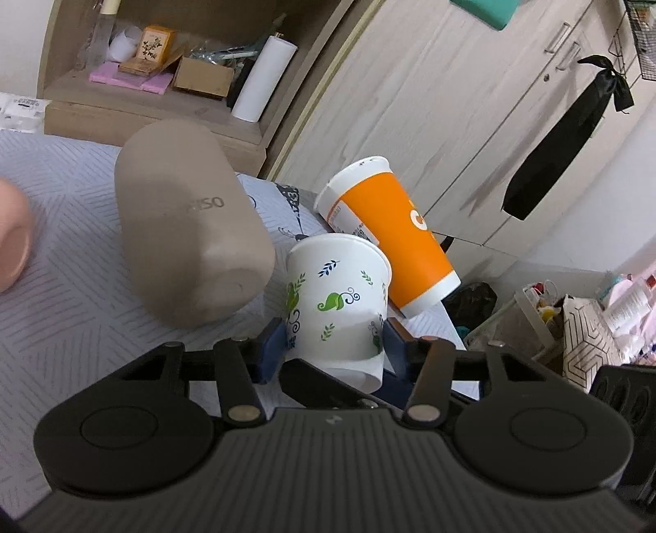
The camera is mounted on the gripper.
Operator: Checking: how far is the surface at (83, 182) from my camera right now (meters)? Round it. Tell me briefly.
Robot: 0.17 meters or so.
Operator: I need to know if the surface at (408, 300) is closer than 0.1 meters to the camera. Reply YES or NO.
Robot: NO
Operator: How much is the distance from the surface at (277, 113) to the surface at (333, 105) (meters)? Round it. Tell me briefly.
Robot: Approximately 0.12 meters.
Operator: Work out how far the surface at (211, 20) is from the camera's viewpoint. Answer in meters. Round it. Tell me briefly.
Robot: About 0.52 meters from the camera.
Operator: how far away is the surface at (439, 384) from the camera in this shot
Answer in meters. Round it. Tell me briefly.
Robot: Around 0.07 meters.
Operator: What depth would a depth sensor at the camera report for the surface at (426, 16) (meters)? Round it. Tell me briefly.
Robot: Roughly 0.36 meters.
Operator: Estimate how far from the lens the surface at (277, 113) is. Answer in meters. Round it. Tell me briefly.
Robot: Looks like 0.52 meters.
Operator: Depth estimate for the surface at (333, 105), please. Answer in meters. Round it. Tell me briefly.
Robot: 0.46 meters from the camera.
